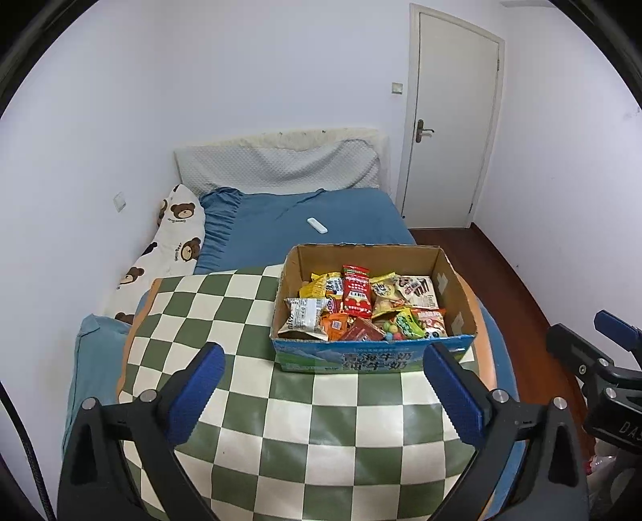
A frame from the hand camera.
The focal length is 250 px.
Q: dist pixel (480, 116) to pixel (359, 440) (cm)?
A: approx 226.8 cm
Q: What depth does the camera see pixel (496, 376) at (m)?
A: Depth: 0.363 m.
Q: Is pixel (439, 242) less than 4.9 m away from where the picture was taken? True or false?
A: true
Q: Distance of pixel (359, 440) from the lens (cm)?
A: 33.4 cm from the camera.
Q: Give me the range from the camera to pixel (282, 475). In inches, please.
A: 11.5 in or so.
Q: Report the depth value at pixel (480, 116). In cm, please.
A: That's 142.4 cm.
